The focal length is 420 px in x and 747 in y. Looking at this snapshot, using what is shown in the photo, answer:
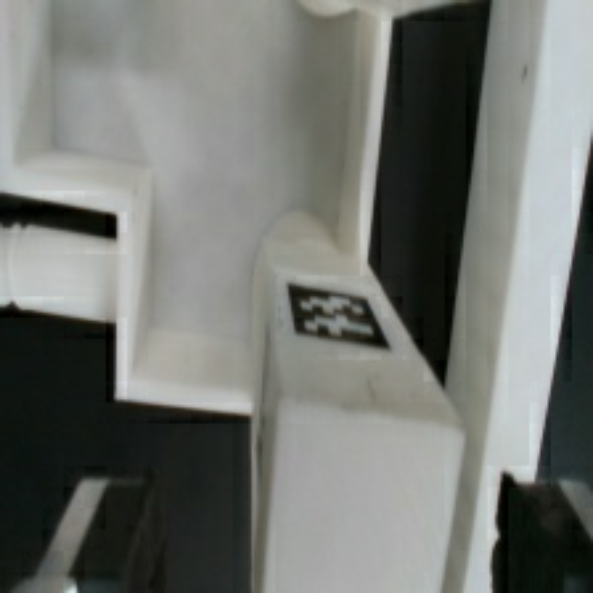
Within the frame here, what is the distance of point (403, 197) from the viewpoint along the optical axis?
0.154 metres

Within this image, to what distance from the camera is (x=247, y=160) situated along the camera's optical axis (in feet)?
0.474

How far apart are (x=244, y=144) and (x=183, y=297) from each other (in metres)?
0.038

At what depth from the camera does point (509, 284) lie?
5.25 inches

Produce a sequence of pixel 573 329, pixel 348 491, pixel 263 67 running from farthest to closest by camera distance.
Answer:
pixel 573 329 → pixel 263 67 → pixel 348 491

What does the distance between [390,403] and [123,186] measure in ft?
0.303

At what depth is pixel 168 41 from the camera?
13.6 centimetres

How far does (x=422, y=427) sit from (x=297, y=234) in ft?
0.274

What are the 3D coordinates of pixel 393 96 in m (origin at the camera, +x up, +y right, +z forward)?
(0.039, 0.033, 0.148)

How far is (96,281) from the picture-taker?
13.5 cm

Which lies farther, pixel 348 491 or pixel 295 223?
pixel 295 223

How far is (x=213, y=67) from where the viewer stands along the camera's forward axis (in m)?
0.138

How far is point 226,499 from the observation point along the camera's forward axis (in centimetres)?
16.7

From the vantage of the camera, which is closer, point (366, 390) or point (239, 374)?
point (366, 390)

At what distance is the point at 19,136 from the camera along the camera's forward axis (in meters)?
0.122

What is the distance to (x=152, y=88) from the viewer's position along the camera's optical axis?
0.451 ft

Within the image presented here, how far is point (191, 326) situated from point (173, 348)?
11 mm

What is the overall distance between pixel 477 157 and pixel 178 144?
106mm

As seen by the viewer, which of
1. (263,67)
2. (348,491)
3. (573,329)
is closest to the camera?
(348,491)

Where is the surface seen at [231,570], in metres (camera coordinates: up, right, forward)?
(-0.065, -0.028, 0.173)

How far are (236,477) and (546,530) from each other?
0.384 feet

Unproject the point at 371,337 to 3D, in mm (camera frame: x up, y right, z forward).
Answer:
(-6, 15, 90)

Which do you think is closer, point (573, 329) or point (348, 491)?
point (348, 491)
